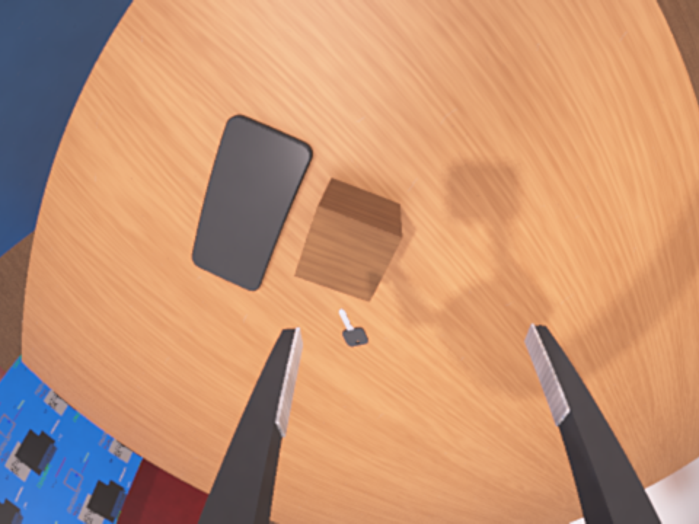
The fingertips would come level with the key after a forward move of 0.150 metres.
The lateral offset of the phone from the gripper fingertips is 0.117 metres to the left.
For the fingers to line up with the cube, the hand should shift 0.032 metres to the left.
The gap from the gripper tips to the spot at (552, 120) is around 0.203 metres.
